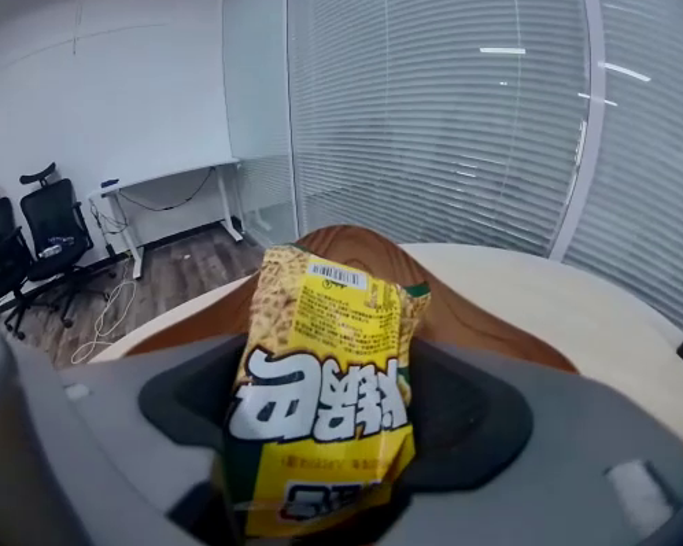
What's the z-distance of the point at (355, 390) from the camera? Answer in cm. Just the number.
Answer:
8
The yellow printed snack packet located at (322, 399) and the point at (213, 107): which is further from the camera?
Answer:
point at (213, 107)
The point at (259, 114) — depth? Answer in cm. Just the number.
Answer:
97
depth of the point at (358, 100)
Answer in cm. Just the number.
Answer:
55
